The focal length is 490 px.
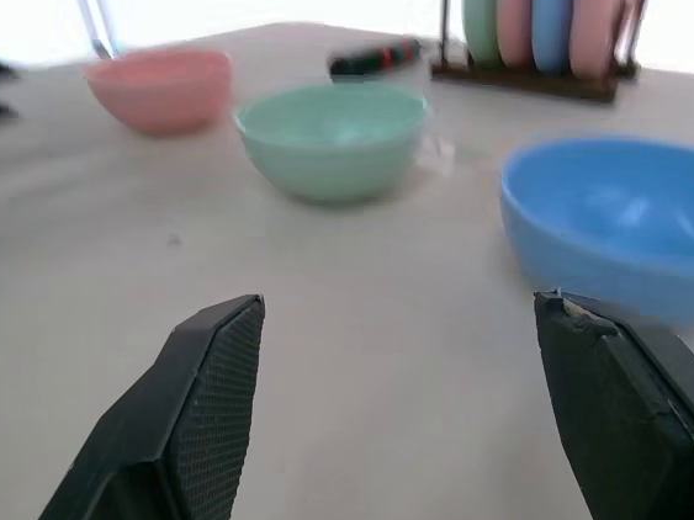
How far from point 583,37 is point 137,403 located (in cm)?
53.1

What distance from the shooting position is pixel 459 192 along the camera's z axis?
1.116ft

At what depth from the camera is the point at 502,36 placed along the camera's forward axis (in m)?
0.503

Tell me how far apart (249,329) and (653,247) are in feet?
0.835

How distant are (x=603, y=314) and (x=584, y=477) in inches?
1.03

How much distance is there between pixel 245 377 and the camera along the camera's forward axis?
0.089 metres

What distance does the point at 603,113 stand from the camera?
1.476 feet

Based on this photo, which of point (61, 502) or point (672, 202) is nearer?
point (61, 502)

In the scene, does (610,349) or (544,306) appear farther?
(544,306)

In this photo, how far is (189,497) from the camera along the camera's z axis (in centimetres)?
6.2

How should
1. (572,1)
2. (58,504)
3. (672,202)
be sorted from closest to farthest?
(58,504) < (672,202) < (572,1)

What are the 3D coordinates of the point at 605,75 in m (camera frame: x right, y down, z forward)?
(0.266, -0.190, 0.489)

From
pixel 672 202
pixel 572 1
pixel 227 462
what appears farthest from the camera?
pixel 572 1

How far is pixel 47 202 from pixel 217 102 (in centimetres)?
17.5

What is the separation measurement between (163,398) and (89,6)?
1753 mm

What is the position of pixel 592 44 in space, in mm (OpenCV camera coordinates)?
(242, -213, 470)

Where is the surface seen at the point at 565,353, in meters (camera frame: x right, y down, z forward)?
(0.038, 0.016, 0.085)

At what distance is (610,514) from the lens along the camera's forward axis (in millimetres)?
69

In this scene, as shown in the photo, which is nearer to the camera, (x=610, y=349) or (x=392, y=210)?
(x=610, y=349)

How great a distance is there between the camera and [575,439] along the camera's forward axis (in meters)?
0.080

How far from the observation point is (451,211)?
1.047ft

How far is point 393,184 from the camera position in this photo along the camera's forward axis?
13.97 inches
